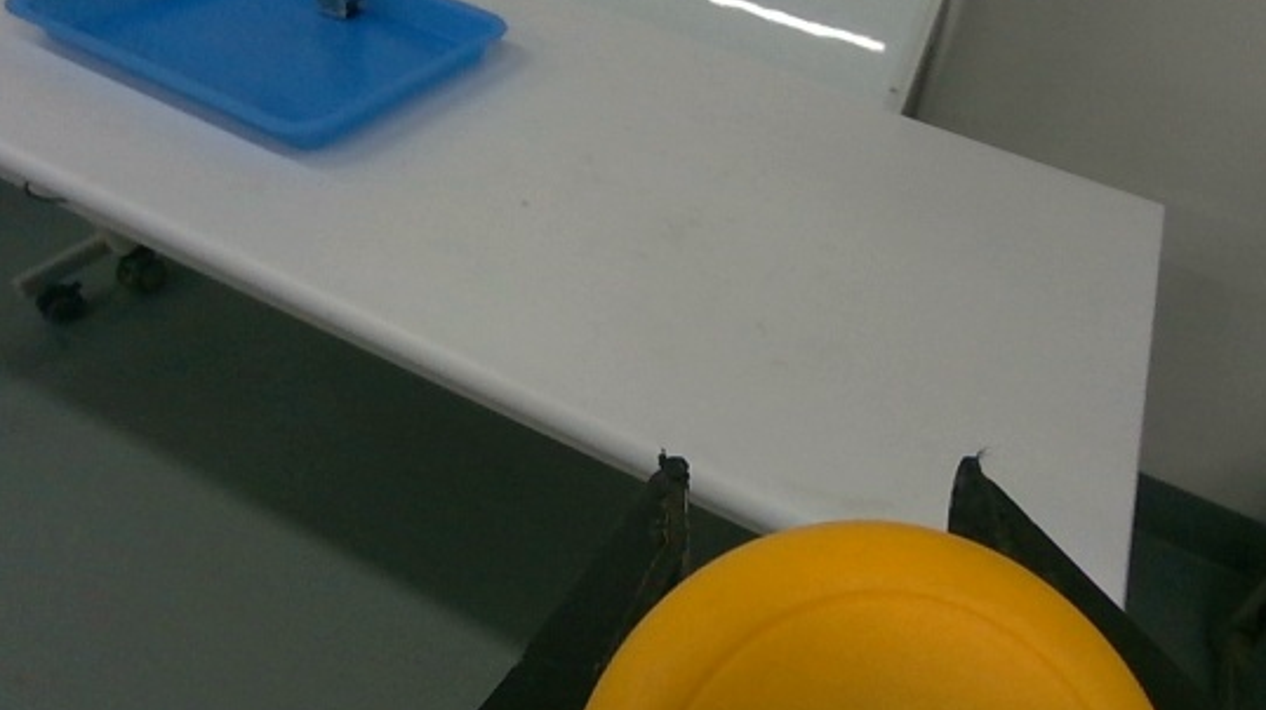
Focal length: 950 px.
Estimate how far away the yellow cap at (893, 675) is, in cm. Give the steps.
Real span ≈ 3.8 cm
Endpoints: (603, 675), (1133, 675)
Span in the image = 1133 - 603 = 530 px
Depth = focal length × real span / span in the image = 950 × 3.8 / 530 = 6.8 cm
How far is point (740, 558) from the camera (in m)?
0.074
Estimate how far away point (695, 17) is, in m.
0.939
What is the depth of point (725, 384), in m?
0.578
